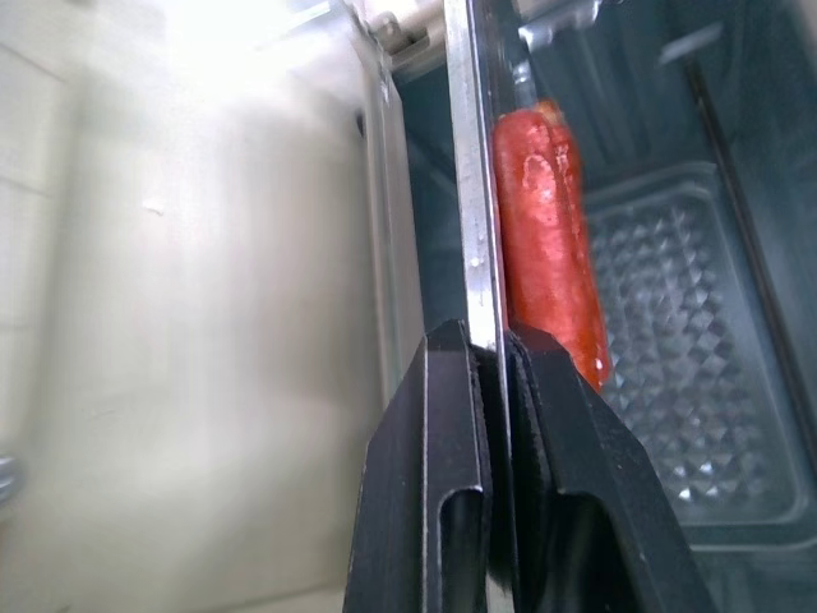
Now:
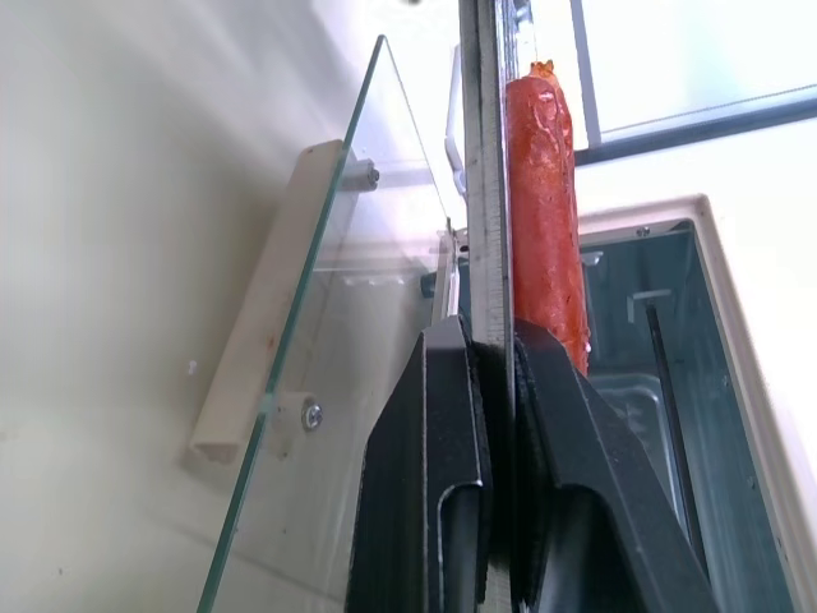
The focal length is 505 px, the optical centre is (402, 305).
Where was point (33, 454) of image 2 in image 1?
out of view
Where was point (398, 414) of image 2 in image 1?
on the gripper
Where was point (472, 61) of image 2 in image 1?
moved
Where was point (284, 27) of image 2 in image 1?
out of view
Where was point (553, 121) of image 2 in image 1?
moved
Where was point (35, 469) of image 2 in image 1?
out of view
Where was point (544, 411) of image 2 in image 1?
on the gripper
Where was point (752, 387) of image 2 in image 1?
out of view
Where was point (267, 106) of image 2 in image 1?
out of view
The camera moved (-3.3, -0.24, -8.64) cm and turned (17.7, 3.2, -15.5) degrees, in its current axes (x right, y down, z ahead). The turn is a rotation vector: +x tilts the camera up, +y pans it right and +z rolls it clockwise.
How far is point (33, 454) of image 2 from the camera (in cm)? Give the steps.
Match in image 1: out of view, so can't triangulate
Estimated depth ~ 12.0 cm
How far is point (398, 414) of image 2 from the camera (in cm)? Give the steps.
Match in image 1: it moves with the camera, so can't triangulate
Estimated depth ~ 6.5 cm
